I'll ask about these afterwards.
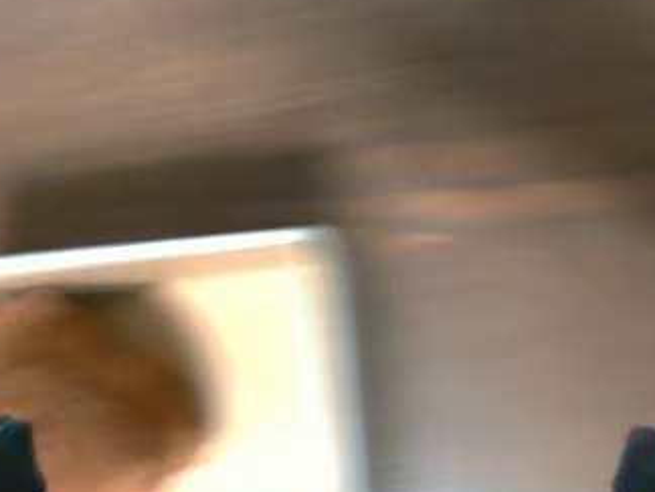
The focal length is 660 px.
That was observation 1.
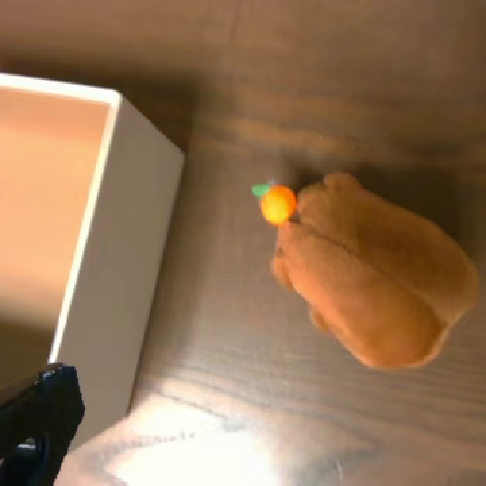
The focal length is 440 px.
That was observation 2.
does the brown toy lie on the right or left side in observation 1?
left
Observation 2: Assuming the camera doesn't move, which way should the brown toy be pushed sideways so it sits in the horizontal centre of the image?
left
